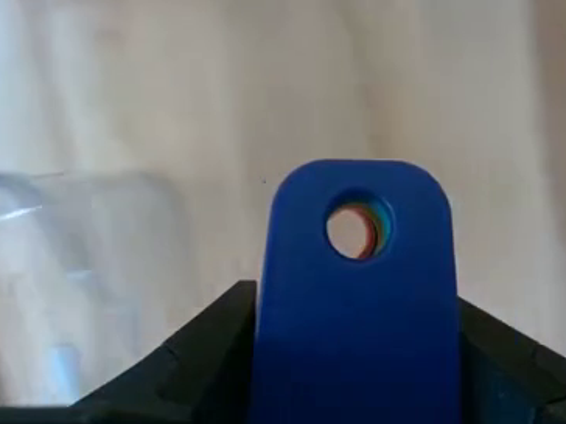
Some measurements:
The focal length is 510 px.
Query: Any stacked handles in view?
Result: yep
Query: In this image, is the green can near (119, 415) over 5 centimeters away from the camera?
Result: not in view
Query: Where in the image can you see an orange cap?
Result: no orange cap in view
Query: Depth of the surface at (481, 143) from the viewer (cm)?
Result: 21.9
